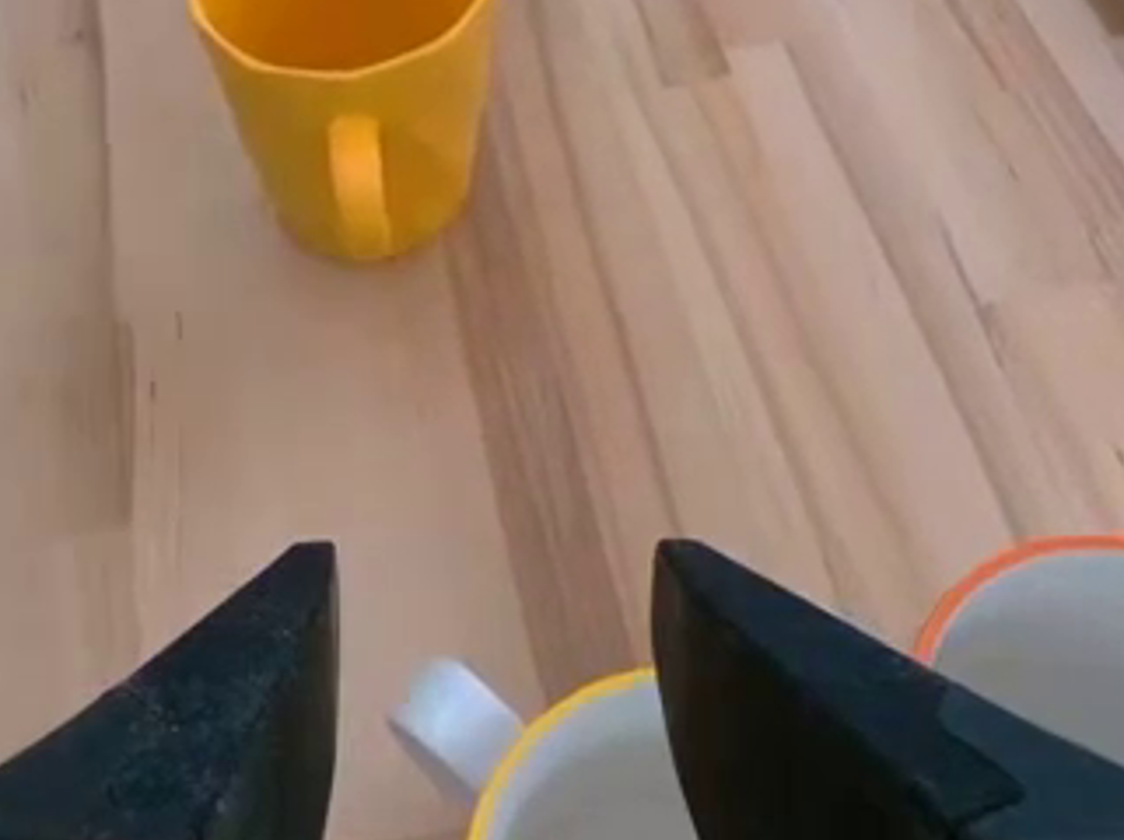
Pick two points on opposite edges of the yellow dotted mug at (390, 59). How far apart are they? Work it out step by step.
Physical size ≈ 7.7 cm
Endpoints: (215, 59), (488, 59)
Apparent size = 488 − 215 = 273 px
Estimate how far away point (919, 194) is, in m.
0.393
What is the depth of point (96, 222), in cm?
40.8
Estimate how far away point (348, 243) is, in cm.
37.5
